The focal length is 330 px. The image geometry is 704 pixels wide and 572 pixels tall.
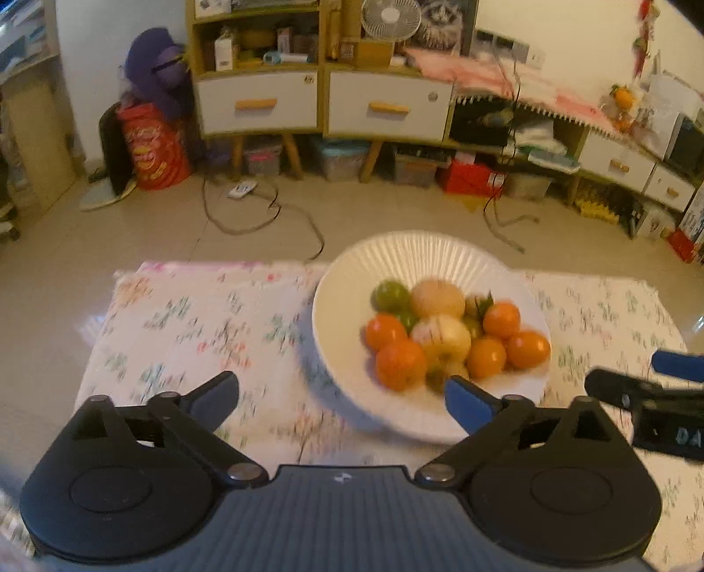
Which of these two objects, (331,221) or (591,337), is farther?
(331,221)

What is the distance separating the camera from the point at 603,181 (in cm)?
93.6

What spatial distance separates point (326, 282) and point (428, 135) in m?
0.854

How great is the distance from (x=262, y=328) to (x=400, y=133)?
0.856 metres

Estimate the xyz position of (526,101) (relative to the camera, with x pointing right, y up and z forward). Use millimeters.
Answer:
(585, 630, 775)

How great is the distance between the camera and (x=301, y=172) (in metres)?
1.052

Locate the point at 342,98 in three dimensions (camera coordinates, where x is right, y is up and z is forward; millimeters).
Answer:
(3, 585, 821)

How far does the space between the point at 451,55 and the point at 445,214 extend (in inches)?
23.02

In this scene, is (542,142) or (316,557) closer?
(316,557)

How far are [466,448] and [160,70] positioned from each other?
115.5 centimetres

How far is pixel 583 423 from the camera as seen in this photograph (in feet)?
0.242

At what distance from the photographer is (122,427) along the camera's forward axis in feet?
0.221

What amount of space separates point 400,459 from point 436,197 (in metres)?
0.999

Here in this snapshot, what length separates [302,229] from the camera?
900mm

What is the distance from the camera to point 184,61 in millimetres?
717

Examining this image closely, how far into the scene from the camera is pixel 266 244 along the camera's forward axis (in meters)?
0.857

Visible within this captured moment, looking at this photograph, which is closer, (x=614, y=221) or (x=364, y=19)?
(x=364, y=19)

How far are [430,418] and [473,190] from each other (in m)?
1.046

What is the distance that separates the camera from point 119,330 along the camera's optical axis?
0.907 feet

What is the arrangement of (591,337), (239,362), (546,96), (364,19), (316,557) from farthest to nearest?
(546,96), (364,19), (591,337), (239,362), (316,557)

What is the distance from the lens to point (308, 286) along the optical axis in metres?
0.322

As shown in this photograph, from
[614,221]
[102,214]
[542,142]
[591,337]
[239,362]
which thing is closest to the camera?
[239,362]

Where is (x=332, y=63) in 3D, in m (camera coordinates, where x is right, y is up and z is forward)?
(-0.026, 0.688, 0.768)
